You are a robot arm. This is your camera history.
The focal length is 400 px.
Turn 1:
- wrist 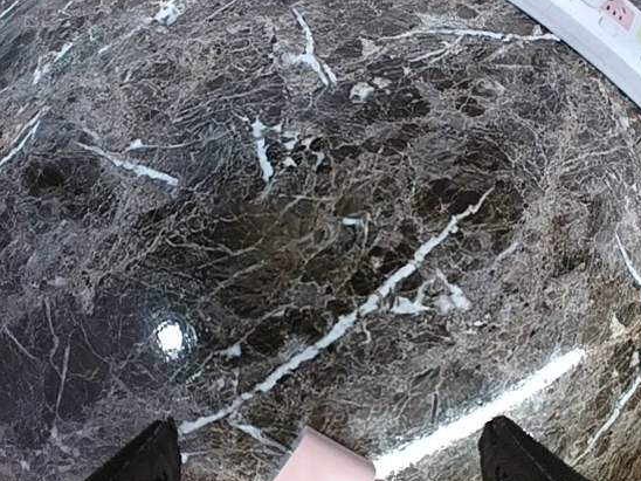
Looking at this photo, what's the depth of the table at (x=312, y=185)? Approximately 223 mm.
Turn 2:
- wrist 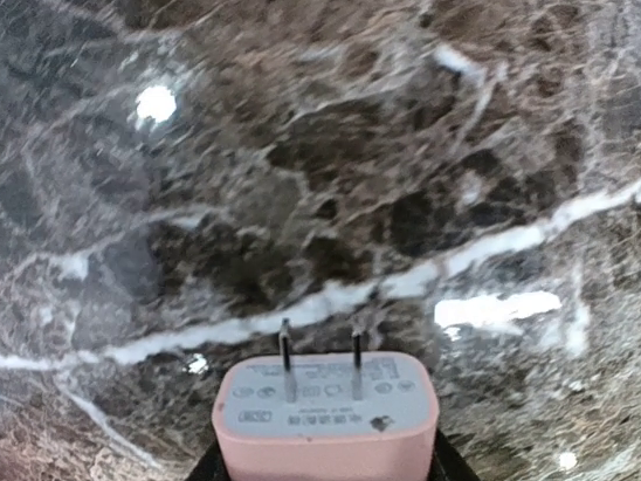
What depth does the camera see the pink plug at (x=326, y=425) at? Approximately 69 mm.
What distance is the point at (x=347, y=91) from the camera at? Approximately 72 mm.
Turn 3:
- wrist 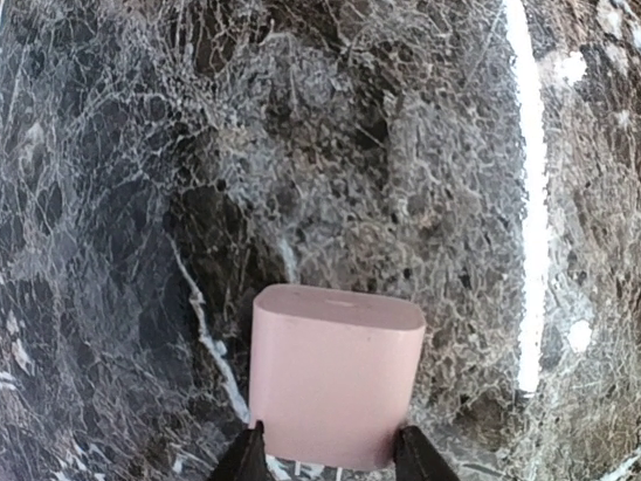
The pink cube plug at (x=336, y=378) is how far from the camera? Approximately 91 mm.
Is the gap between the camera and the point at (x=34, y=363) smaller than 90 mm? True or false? False.
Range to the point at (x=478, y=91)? Approximately 102 mm.
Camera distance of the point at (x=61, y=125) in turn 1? Approximately 233 mm.
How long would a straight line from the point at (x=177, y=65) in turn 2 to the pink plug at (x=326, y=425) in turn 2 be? Approximately 74 mm.
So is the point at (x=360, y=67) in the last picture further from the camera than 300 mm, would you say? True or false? False.
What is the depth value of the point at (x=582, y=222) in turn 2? Approximately 79 mm.
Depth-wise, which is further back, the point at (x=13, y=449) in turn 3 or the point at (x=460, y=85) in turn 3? The point at (x=13, y=449) in turn 3.
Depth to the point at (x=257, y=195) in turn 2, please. Approximately 78 mm.
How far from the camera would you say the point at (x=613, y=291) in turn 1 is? Approximately 209 mm.
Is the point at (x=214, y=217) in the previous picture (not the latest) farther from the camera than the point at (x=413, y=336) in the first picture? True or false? False.
